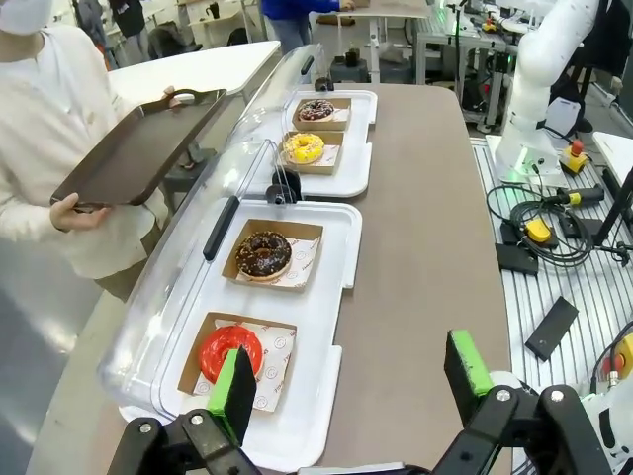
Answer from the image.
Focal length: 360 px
Input: i need the depth for the surface at (240, 92)
Report lengths in m.
Output: 1.21 m
Input: Measure the surface at (78, 312) to the surface at (58, 158), straight line. Report lengths in m.
Output: 1.48 m
Input: Out of the surface at (142, 300) and the surface at (78, 312), which one is the farther away?
Output: The surface at (78, 312)
Input: Determine whether the surface at (448, 33) is positioned farther from the camera than the surface at (58, 158).
Output: Yes
Input: How far back from the lens is the surface at (323, 416), in m?
Output: 0.41 m
Input: The surface at (515, 49): more than 1.2 m from the lens or not?
Output: Yes
Input: Straight-line distance, the surface at (142, 300) to the surface at (323, 416), in m?
Output: 0.26 m
